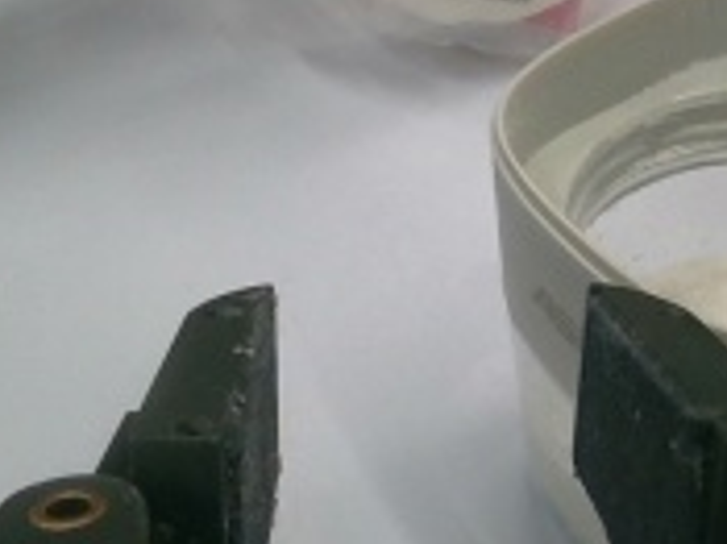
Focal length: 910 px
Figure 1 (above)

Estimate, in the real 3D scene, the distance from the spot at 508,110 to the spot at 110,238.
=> 7.6 inches.
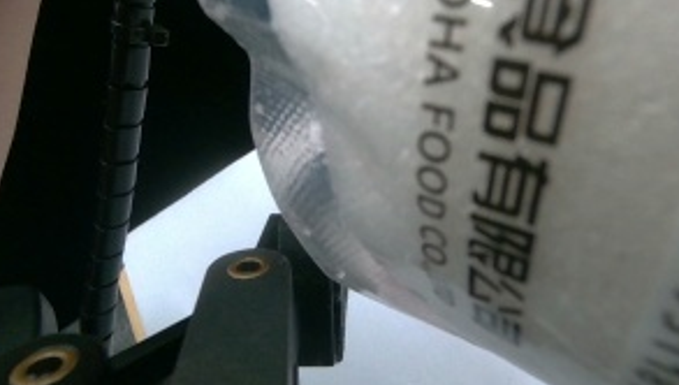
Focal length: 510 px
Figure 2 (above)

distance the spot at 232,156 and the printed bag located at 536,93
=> 16.0 inches.
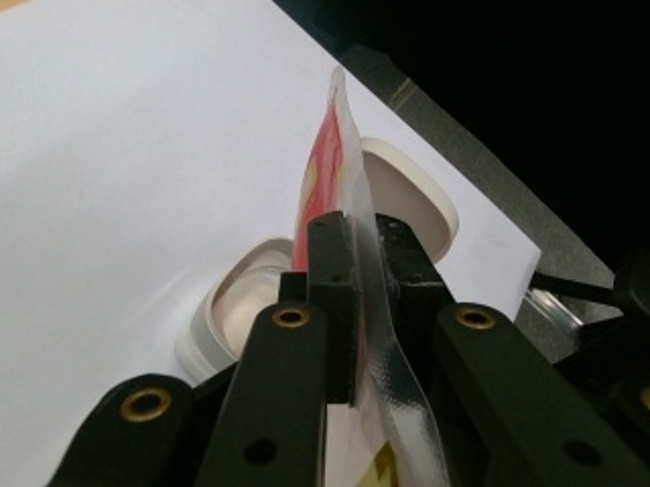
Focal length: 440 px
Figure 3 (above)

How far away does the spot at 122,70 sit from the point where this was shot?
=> 14.0 inches.
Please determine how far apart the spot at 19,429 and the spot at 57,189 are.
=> 6.1 inches.
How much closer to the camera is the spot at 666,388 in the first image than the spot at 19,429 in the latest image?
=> 6.4 inches.
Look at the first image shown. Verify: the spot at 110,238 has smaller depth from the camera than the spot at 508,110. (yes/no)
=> No.
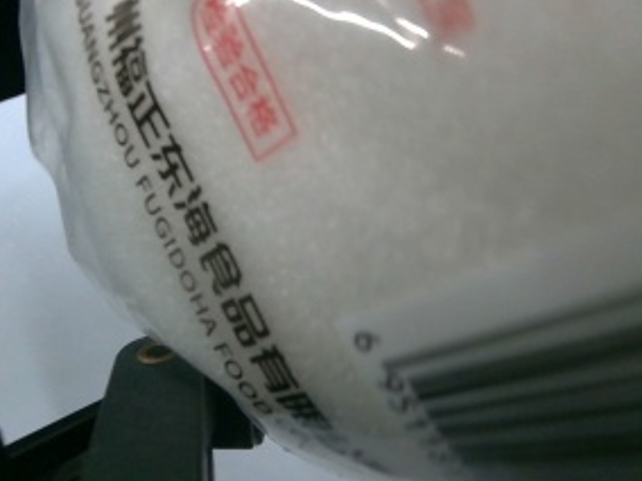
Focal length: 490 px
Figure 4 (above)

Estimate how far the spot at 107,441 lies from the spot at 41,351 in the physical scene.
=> 5.8 inches.
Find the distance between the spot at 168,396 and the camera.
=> 2.9 inches.
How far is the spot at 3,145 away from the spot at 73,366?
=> 6.8 inches.
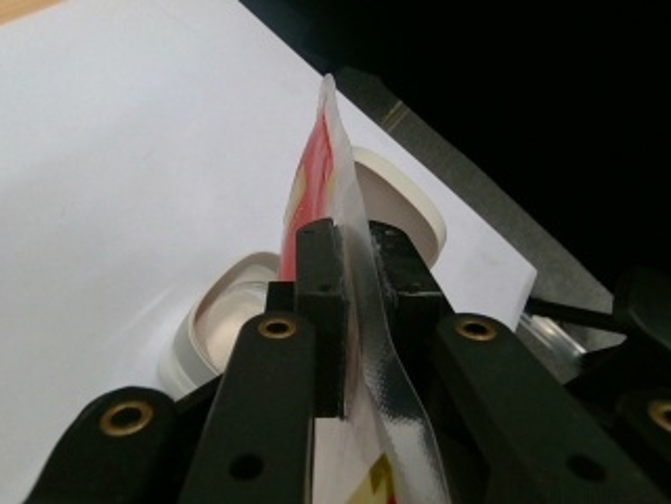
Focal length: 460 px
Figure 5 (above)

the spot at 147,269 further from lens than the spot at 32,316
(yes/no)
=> Yes.
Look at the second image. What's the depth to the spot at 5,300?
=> 10.2 inches.
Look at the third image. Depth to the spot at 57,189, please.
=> 11.8 inches.
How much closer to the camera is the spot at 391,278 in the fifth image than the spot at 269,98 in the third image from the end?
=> 12.7 inches.
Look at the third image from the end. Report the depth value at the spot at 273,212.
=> 14.5 inches.
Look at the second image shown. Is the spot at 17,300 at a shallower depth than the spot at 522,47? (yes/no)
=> No.
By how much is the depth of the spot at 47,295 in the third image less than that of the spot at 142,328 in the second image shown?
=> 2.4 inches.
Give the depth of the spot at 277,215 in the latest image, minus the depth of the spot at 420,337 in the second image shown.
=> 5.3 inches.
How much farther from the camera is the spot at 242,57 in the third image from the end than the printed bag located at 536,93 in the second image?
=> 14.7 inches.
